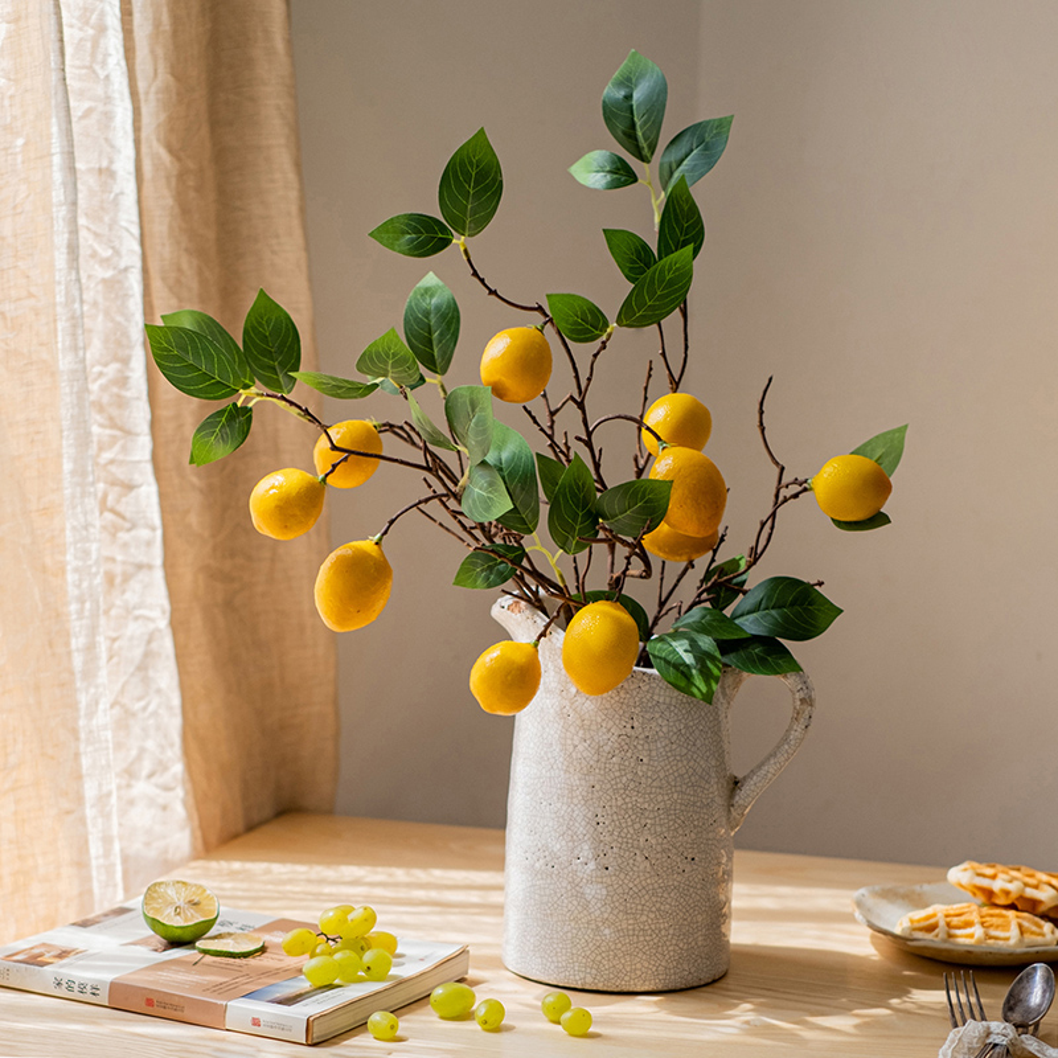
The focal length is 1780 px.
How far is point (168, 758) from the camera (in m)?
1.687
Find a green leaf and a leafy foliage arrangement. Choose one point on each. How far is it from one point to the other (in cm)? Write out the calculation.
Green leaf: pixel (636, 106), depth ≈ 127.7 cm
Leafy foliage arrangement: pixel (565, 470), depth ≈ 121.2 cm
Difference across the image ≈ 26.8 cm
Depth difference = 127.7 − 121.2 = 6.5 cm
Straight-line distance = √(difference across the image² + depth difference²) = √(26.8² + 6.5²) = 27.6 cm
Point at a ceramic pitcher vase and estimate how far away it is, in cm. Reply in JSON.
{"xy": [624, 824], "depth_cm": 127.3}
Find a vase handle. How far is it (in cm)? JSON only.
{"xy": [779, 751], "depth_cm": 132.0}
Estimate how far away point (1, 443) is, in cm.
150.0
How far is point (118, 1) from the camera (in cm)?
160.3
